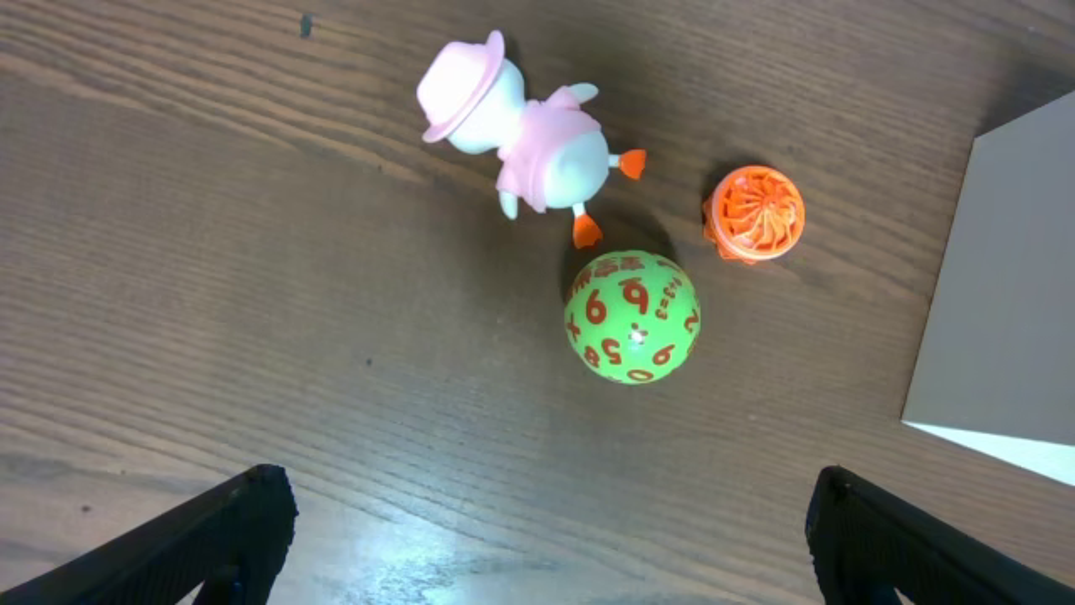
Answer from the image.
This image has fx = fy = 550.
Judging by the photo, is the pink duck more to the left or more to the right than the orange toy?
Left.

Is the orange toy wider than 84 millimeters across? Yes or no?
No.

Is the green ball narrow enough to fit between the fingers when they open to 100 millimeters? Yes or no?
Yes.

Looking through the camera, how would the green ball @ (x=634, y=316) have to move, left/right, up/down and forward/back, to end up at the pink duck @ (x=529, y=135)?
47 millimeters to the left / 92 millimeters up / 36 millimeters forward.

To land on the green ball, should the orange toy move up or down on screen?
Down.

